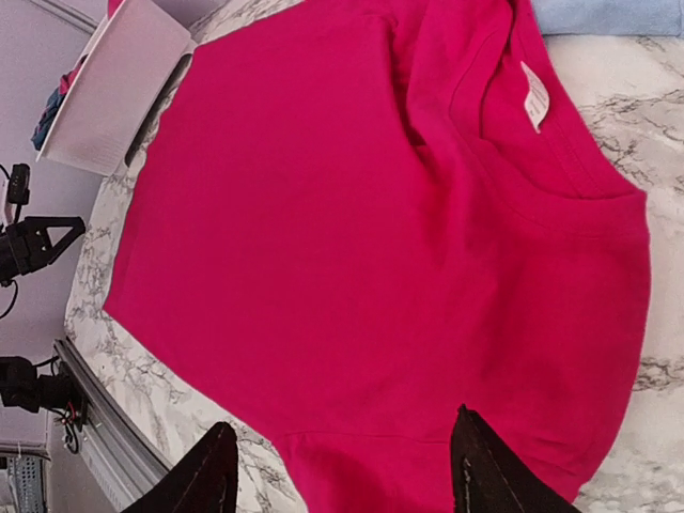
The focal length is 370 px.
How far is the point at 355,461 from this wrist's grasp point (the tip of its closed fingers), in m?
0.140

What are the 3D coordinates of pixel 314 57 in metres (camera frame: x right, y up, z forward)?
(-0.019, 0.202, 0.342)

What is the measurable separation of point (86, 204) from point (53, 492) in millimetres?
697

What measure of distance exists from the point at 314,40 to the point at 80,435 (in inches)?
27.44

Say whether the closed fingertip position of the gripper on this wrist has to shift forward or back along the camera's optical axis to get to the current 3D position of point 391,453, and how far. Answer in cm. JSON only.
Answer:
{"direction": "forward", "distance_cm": 10.5}

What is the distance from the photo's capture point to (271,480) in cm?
24.5

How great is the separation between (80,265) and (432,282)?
72.9 cm

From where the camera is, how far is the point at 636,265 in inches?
5.61

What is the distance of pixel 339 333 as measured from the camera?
0.244 meters

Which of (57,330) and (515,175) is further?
(57,330)

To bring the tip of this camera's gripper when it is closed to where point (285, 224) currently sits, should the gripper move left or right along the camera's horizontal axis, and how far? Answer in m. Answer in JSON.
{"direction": "left", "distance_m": 0.040}

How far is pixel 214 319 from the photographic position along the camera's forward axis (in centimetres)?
32.4

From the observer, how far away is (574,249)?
0.547 feet

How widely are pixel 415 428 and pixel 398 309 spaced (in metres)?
0.073

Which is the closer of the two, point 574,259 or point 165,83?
point 574,259

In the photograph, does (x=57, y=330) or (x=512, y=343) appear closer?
(x=512, y=343)

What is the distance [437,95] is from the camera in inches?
9.38

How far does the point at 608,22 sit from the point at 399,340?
256 millimetres

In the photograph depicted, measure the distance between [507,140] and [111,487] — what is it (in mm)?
617

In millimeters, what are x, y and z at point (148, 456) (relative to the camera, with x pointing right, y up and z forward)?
(-216, -236, 348)

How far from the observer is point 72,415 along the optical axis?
48.4 centimetres

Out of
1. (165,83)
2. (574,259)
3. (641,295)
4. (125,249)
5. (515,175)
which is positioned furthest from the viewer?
(165,83)

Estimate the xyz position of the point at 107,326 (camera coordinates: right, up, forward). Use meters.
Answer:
(-0.345, -0.111, 0.484)

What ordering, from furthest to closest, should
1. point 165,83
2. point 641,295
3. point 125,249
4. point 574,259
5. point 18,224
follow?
point 165,83, point 125,249, point 18,224, point 574,259, point 641,295

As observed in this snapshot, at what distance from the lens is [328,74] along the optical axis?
1.053 ft

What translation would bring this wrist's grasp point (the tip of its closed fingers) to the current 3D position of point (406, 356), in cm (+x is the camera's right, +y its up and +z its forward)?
(4.2, -0.9, 11.7)

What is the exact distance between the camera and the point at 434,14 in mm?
244
